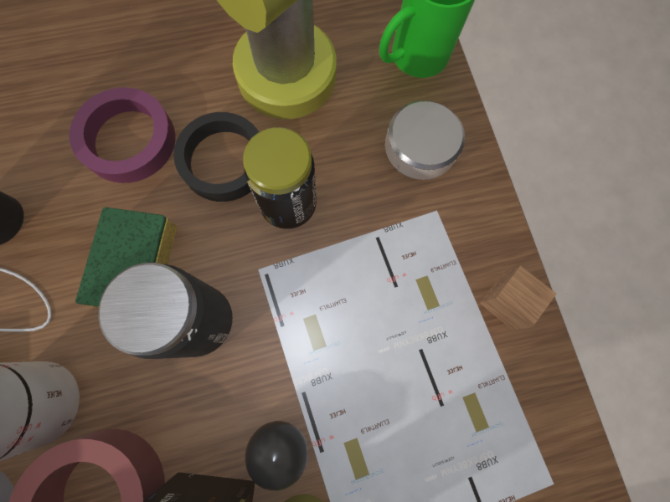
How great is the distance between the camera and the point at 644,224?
1160 mm

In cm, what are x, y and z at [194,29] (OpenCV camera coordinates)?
(-17.6, -27.8, 50.9)

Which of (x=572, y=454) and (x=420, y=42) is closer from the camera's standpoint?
(x=572, y=454)

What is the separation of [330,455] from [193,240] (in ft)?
0.866

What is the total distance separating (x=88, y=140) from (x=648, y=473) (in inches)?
53.66

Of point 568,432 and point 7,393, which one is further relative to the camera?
point 568,432

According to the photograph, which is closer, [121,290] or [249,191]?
[121,290]

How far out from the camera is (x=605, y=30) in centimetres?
131.8

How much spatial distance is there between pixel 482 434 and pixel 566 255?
89.8cm

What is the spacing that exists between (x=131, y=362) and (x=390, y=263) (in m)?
0.286

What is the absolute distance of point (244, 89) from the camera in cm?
45.7

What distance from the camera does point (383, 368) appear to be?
0.417 metres

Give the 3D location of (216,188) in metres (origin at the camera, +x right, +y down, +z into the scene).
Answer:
(-0.127, -0.067, 0.434)

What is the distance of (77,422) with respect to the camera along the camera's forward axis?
0.397 meters

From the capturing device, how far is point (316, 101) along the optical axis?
46.7 centimetres

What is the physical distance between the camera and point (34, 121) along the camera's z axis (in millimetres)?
473

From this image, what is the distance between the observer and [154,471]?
37.2cm
